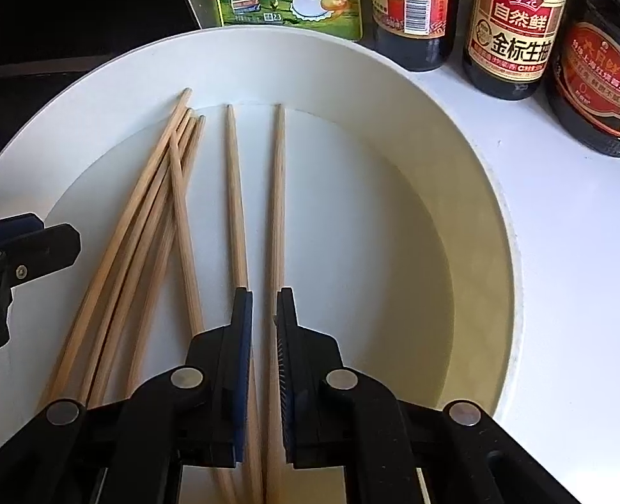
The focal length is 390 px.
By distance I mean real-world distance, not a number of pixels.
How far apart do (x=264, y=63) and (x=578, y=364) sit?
0.820 feet

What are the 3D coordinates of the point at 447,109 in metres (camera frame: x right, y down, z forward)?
(0.059, -0.058, 0.151)

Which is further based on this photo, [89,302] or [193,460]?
[89,302]

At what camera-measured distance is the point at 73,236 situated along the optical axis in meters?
0.145

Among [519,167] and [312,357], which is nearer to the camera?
[312,357]

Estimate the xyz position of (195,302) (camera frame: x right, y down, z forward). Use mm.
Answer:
(-56, 25, 186)

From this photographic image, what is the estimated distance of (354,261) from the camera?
0.193 meters

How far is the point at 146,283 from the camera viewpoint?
19.8 cm

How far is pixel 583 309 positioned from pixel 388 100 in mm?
164

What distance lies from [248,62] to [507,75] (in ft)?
0.575

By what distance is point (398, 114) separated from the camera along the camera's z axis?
18.0cm

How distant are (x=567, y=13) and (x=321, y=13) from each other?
0.618ft

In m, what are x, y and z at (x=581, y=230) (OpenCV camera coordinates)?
(0.173, -0.008, 0.206)

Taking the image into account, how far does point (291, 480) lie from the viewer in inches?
6.10

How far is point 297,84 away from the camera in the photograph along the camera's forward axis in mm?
213

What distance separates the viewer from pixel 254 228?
206mm

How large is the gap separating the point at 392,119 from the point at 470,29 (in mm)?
118

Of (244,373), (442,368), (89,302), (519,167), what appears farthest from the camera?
(519,167)

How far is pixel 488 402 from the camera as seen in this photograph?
0.374 feet

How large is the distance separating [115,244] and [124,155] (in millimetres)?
75

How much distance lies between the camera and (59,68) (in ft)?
1.119

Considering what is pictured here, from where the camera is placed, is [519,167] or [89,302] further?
[519,167]

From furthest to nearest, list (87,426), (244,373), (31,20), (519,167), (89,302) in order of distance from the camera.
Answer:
1. (31,20)
2. (519,167)
3. (89,302)
4. (244,373)
5. (87,426)
